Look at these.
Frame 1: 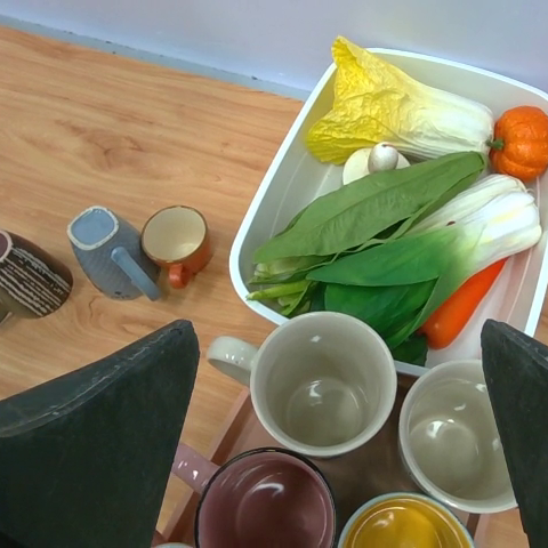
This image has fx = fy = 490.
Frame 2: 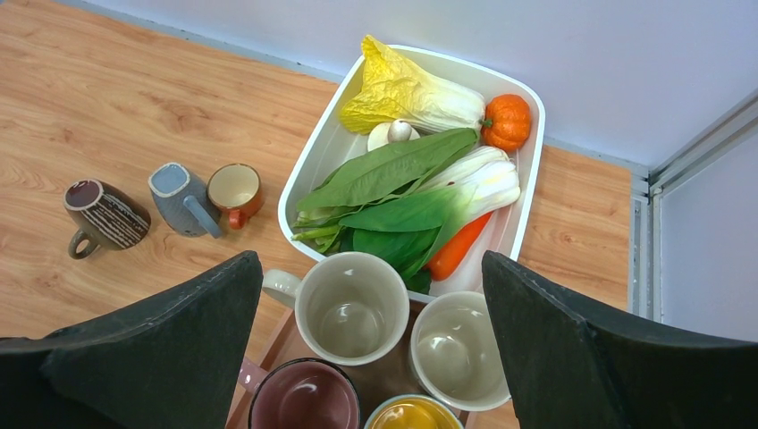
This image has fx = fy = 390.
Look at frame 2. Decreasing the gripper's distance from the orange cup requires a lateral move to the left.
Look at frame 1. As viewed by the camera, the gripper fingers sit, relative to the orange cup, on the right.
